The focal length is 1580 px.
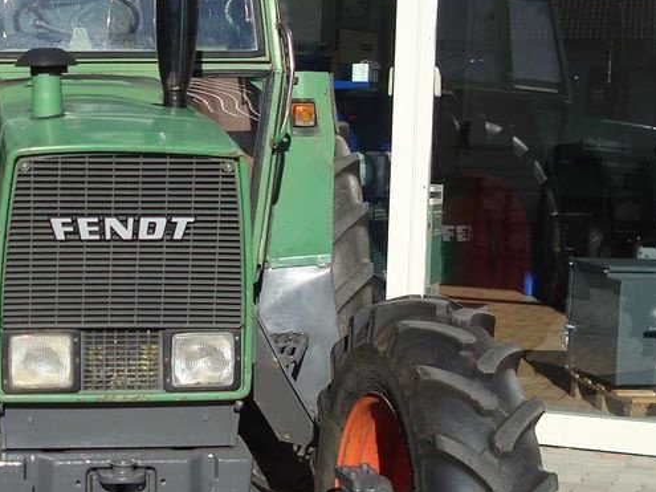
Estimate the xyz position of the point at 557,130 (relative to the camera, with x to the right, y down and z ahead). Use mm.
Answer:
(1083, -548, 7682)

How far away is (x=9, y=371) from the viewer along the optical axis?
152 inches

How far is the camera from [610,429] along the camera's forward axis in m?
7.41

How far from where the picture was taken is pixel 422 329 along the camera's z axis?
13.3ft

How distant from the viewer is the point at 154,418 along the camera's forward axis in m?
3.95

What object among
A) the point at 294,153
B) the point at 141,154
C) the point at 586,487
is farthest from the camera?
the point at 586,487

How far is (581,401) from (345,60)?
6.51ft

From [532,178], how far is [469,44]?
709 millimetres

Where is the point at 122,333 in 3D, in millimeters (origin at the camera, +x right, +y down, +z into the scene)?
(-512, 219, 3915)

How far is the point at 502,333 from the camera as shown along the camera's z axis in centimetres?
782

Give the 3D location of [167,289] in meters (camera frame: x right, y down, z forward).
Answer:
(-0.40, 0.11, 3.92)

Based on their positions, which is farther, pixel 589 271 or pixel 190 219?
pixel 589 271

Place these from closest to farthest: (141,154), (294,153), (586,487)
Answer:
1. (141,154)
2. (294,153)
3. (586,487)

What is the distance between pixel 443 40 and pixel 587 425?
6.34 ft

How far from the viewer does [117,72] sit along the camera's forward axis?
4626 millimetres

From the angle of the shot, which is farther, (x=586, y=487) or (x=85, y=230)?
(x=586, y=487)

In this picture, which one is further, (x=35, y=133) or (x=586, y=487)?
(x=586, y=487)

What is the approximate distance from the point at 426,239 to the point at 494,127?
0.63m

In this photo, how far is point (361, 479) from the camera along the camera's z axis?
404 cm

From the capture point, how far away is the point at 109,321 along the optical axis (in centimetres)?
389

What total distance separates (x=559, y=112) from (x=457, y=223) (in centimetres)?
72

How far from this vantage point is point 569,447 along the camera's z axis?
24.7 ft

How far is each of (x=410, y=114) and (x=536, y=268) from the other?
0.97 metres
